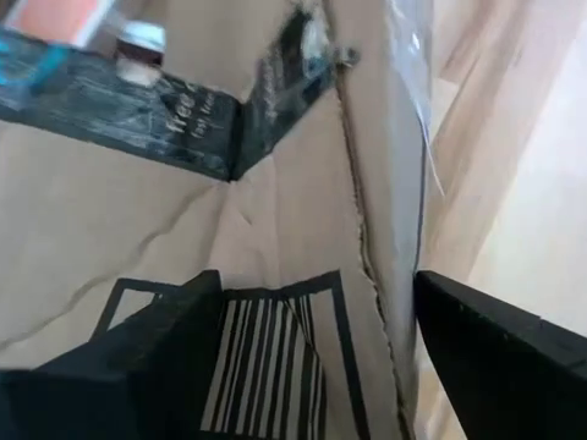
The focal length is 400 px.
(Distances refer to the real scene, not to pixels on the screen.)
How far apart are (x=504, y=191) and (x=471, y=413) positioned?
120mm

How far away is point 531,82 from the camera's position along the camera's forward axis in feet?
0.621

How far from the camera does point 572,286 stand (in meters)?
0.159

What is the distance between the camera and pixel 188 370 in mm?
80

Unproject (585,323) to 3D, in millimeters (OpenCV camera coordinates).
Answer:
(113, 40, 154)

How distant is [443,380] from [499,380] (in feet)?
0.071

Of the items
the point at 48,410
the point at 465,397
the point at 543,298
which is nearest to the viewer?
the point at 48,410

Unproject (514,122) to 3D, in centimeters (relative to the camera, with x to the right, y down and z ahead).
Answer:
(10.2, -4.5, 18.4)

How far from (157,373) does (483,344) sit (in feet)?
0.200

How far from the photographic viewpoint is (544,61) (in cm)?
19.2

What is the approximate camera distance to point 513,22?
201 millimetres

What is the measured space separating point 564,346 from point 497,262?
0.108 m

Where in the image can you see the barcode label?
(270, 355)

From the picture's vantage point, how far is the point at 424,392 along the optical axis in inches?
6.00

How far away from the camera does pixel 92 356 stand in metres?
0.060

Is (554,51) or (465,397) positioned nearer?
(465,397)

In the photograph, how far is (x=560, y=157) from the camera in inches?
6.93

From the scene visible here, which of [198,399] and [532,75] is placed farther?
[532,75]
